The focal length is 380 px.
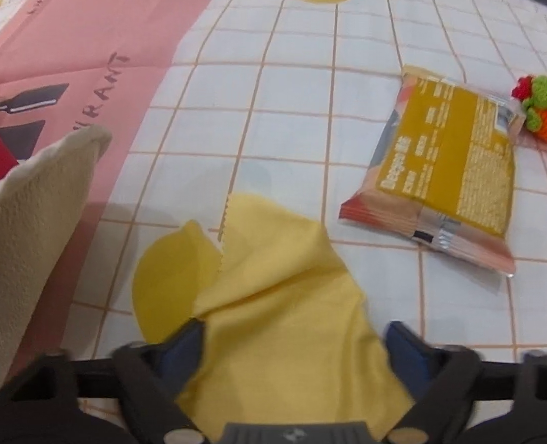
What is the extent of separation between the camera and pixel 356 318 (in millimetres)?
156

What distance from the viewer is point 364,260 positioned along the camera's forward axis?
17.5 centimetres

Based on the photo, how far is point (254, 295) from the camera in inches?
6.46

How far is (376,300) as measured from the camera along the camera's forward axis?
0.16 m

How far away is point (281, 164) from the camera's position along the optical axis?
0.677 ft

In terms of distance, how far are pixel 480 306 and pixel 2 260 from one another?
211 mm

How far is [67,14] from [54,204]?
31.5 cm

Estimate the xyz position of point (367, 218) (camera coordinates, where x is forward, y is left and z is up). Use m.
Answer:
(0.177, -0.044, 0.002)

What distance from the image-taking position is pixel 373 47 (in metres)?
0.26

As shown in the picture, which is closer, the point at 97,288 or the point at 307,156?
the point at 97,288

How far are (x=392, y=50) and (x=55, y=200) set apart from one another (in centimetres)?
24.8

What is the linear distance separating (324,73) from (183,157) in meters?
0.11

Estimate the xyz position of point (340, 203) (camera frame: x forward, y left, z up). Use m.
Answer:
(0.192, -0.034, 0.009)

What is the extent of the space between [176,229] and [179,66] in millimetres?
137

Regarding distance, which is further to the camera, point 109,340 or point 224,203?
point 224,203

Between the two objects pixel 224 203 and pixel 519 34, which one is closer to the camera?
pixel 224 203

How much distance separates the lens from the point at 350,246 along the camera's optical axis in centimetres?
17.9

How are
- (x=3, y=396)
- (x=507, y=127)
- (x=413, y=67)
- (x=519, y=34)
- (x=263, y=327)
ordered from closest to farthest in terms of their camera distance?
(x=3, y=396) → (x=263, y=327) → (x=507, y=127) → (x=413, y=67) → (x=519, y=34)

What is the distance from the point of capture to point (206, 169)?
207 mm

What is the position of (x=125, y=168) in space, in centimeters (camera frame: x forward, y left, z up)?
(21.1, 8.7, 3.1)

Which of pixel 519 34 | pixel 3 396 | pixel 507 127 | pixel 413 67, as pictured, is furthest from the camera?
pixel 519 34

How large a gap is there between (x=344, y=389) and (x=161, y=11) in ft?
1.11

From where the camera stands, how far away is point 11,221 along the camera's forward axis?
122 mm
